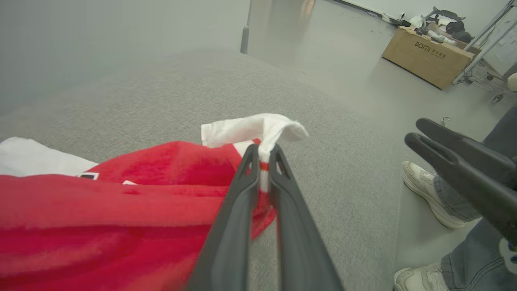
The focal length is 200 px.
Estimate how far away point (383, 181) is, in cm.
28.2
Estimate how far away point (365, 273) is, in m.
0.195
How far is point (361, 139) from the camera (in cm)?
33.0
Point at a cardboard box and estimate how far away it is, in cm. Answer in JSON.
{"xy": [428, 57], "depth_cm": 148.9}
